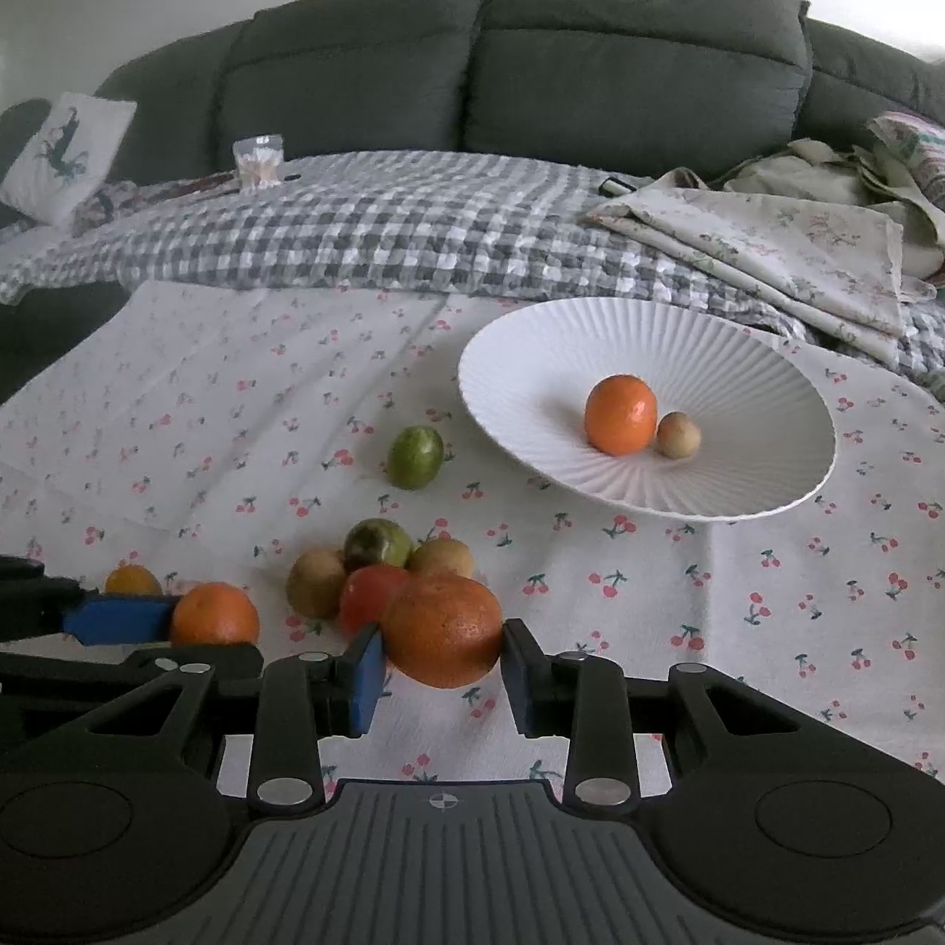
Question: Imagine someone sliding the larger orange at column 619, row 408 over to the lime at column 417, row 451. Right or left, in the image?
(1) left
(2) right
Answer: 1

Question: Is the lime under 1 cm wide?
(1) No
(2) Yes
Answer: 1

